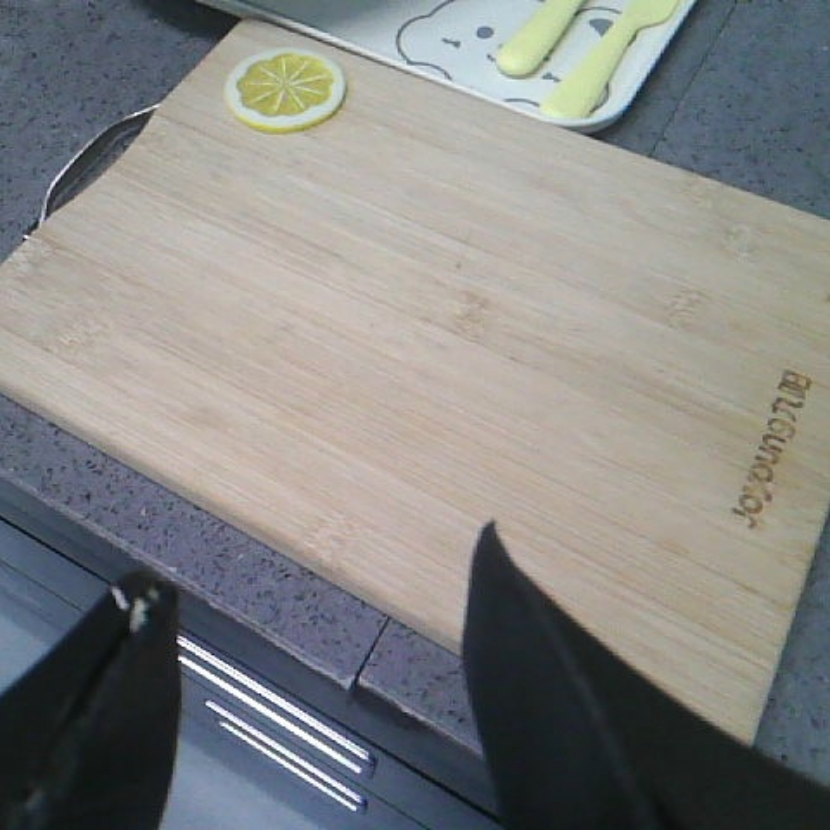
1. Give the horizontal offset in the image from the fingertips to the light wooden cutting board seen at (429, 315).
4.8 cm to the right
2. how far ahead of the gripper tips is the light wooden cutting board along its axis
23.7 cm
